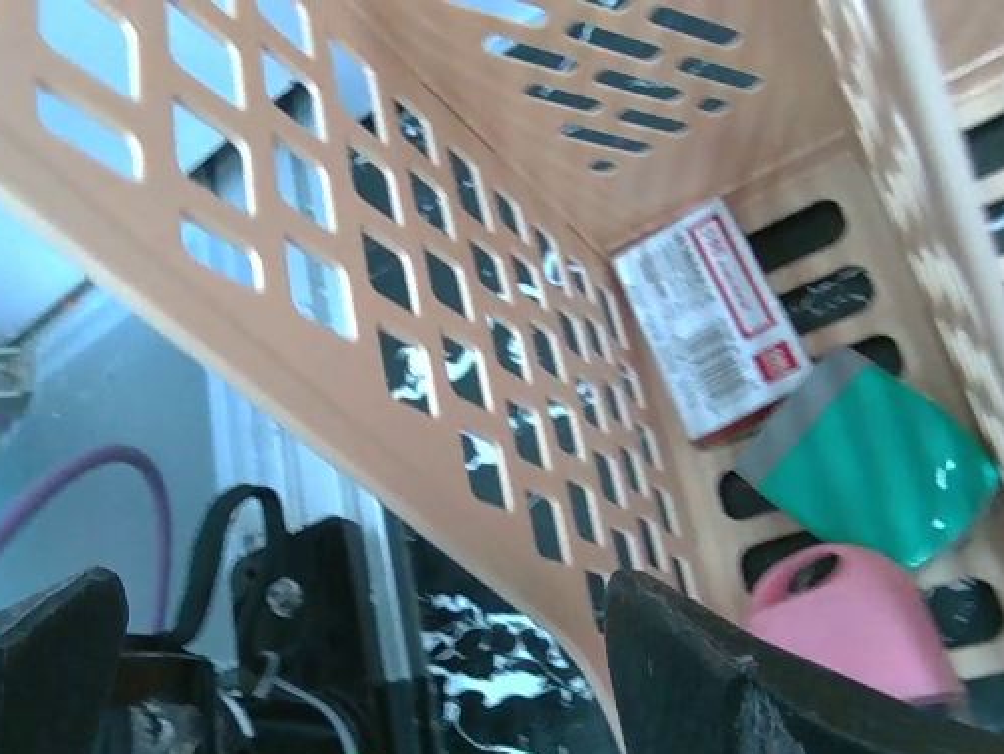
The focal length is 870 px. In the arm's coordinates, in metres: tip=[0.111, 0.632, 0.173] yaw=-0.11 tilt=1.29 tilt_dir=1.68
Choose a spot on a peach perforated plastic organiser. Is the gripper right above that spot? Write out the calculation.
Peach perforated plastic organiser: pixel (573, 114)
Going straight down, the gripper lands at: (665, 671)
Gap right in the picture ≈ 0.023 m (measured in the arm's xy plane; from this camera angle, the point appears left of the landing spot)
Gap up in the picture ≈ 0.135 m
Picture right, in the arm's axes = (cos(yaw), sin(yaw)) = (cos(-0.11), sin(-0.11)) = (0.994, -0.110)
Picture up, in the arm's axes = (-sin(yaw), cos(yaw)) = (0.110, 0.994)
Move = gap right × picture right + gap up × picture up = 0.023 × (0.994, -0.110) + 0.135 × (0.110, 0.994) = (0.038, 0.132) m
New position = tip + move = (0.111, 0.632) + (0.038, 0.132) = (0.149, 0.764) m
Length of the move = √(0.038² + 0.132²) = 0.137 m
Lined up (within 0.02 m)? 0.137 ≥ 0.02, so no
